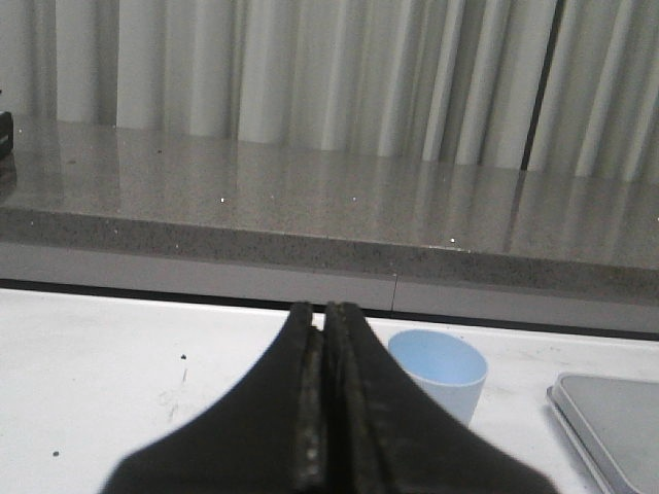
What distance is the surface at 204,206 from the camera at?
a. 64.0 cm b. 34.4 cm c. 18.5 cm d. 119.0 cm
a
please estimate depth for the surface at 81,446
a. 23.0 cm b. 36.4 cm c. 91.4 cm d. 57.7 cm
b
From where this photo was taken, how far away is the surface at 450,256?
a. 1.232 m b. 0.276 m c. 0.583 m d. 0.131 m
c
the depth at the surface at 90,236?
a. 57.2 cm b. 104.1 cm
a
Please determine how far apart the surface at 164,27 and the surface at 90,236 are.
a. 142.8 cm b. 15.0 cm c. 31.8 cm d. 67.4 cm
d
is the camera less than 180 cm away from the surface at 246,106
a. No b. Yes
b
